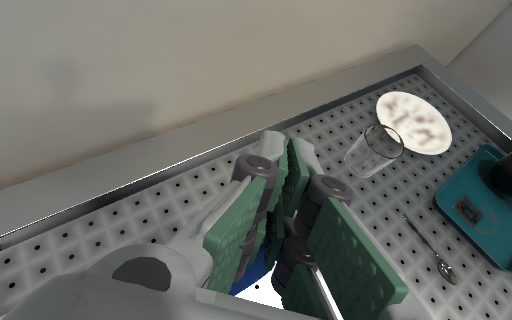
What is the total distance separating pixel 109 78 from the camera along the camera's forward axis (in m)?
0.342

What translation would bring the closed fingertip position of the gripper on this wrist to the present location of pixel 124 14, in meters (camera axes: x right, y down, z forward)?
(-0.163, -0.185, 0.161)

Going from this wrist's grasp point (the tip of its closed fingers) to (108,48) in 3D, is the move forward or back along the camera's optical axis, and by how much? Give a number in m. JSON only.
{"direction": "forward", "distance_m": 0.182}

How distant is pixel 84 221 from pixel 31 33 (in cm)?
26.8

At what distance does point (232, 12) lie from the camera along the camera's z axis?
0.364m

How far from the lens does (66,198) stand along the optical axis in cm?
37.6

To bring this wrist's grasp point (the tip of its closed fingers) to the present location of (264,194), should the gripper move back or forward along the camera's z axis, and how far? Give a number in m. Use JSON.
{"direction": "back", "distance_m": 0.044}

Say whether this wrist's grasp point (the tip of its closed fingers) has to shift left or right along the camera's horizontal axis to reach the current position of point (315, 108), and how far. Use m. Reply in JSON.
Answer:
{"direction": "right", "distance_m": 0.128}

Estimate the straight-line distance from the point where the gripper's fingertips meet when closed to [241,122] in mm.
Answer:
393

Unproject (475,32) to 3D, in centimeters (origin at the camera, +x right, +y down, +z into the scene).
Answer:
(99.6, -57.9, 112.3)

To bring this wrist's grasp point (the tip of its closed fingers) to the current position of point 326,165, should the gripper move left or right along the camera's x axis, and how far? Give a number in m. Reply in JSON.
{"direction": "right", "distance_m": 0.141}

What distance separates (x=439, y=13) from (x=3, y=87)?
103.5 centimetres

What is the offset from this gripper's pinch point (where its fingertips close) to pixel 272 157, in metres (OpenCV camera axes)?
(-0.003, -0.016, -0.031)

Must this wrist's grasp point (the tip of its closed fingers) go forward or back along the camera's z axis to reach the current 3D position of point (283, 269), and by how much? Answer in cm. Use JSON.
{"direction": "back", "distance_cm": 3.0}

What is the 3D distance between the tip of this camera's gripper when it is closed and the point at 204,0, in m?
0.311

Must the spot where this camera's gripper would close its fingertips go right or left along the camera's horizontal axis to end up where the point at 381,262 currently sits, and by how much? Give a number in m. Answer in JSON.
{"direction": "right", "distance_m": 0.019}

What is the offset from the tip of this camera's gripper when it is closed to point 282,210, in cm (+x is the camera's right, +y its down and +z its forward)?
(0.3, 0.9, -0.8)

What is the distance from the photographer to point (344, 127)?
594 mm

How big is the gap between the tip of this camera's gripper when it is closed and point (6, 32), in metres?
0.315

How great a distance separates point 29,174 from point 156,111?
22.2cm
